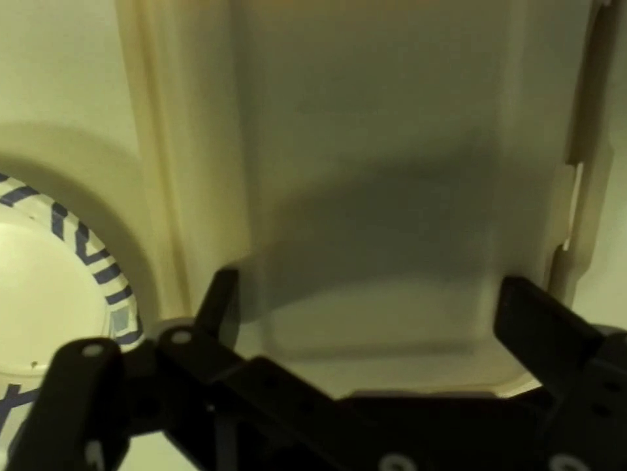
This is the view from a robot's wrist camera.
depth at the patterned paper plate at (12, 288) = 22.7 centimeters
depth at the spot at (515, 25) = 14.1 centimeters
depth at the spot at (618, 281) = 24.4 centimeters
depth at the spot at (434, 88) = 14.6 centimeters
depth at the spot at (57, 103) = 19.8 centimeters
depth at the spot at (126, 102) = 20.0 centimeters
